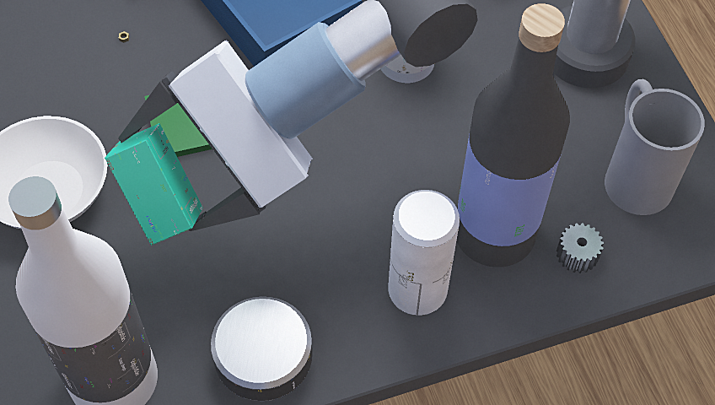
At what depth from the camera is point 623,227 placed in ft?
3.532

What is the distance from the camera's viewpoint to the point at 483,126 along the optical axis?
2.953ft

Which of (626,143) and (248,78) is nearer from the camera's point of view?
(248,78)

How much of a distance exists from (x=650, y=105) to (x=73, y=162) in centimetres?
53.7

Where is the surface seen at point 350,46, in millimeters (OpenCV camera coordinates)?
(-6, -120, 898)

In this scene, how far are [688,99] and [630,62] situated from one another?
0.546ft

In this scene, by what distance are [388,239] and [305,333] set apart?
0.450 ft

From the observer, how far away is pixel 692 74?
218.3 centimetres

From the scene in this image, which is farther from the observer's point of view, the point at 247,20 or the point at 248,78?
the point at 247,20

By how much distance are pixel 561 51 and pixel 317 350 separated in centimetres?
38.5

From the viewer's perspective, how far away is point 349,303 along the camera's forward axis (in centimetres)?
103.4

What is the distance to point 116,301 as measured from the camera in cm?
83.4

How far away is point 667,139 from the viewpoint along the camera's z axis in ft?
3.522

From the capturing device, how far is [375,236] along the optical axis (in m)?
1.069

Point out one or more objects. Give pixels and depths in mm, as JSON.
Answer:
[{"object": "can", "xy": [422, 251], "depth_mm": 923}, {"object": "mug", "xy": [644, 163], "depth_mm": 1015}]

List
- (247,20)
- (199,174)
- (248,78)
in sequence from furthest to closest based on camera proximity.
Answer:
(247,20) → (199,174) → (248,78)

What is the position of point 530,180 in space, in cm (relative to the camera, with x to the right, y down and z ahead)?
(13.9, -1.7, 92.9)

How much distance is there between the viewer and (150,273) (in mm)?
1047
